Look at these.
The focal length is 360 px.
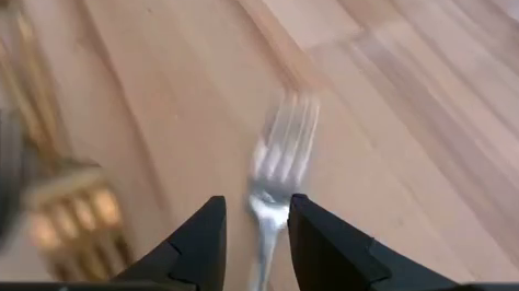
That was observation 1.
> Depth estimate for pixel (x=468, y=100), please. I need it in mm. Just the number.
187
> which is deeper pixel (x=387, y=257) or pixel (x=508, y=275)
pixel (x=508, y=275)
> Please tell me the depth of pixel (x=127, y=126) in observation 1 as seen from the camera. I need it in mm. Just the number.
151
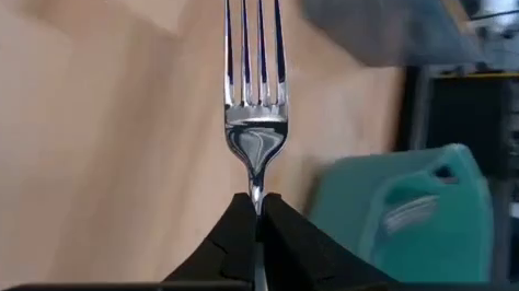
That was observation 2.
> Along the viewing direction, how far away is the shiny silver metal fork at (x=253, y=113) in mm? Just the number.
116
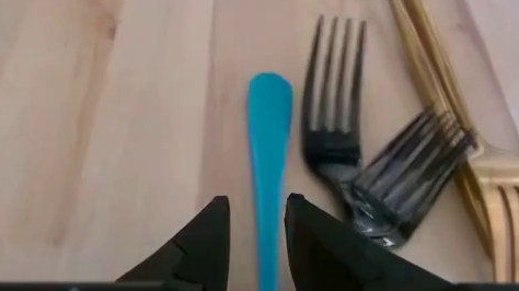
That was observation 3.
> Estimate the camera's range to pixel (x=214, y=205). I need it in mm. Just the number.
96
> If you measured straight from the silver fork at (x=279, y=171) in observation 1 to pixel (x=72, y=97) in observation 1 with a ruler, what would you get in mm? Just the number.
99
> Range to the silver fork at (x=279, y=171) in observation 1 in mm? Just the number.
150
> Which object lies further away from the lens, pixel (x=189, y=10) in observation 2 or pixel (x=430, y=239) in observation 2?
pixel (x=430, y=239) in observation 2
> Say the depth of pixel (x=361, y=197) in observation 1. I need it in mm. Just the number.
150
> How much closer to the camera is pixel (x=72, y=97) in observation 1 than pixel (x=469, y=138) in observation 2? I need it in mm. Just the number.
1881
